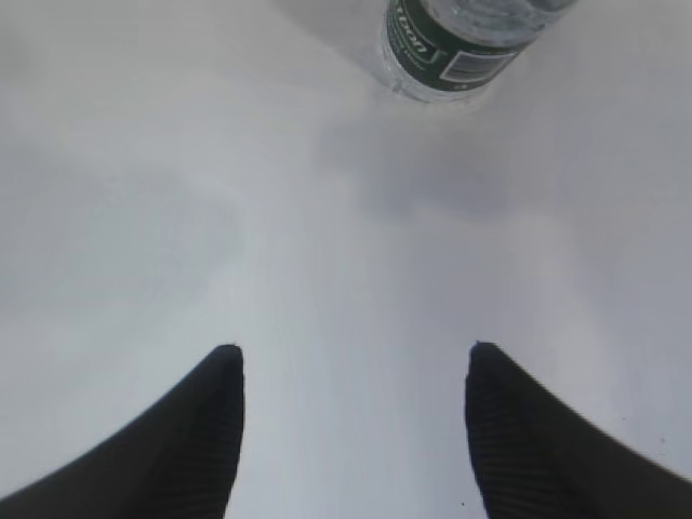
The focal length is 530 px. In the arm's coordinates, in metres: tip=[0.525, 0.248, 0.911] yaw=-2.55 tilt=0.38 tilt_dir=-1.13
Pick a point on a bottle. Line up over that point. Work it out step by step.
Bottle: pixel (446, 48)
Where the gripper would land: (336, 312)
Offset right in the picture: about 0.036 m
Offset up in the picture: about 0.100 m
Picture right, in the arm's axes = (cos(yaw), sin(yaw)) = (cos(-2.55), sin(-2.55)) = (-0.830, -0.558)
Picture up, in the arm's axes = (-sin(yaw), cos(yaw)) = (0.558, -0.830)
Move = offset right * picture right + offset up * picture up = 0.036 * (-0.830, -0.558) + 0.100 * (0.558, -0.830) = (0.026, -0.103) m
New position = tip + move = (0.525, 0.248) + (0.026, -0.103) = (0.551, 0.145) m
Distance to move = sqrt(0.026^2 + (-0.103)^2) = 0.106 m
Already lined up (within 0.02 m)? 0.106 >= 0.02, so no
